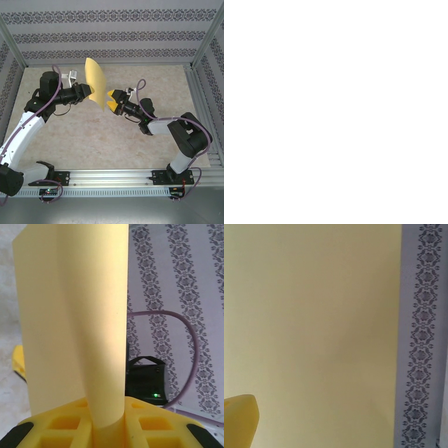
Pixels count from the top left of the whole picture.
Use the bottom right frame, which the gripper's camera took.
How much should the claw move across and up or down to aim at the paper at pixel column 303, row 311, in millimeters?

To aim the arm at the paper at pixel column 303, row 311, jog it 38 millimetres to the left and 12 millimetres up.

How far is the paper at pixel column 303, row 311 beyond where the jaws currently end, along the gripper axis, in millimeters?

The approach-axis offset between the TCP and the paper at pixel column 303, row 311 is 67 millimetres.

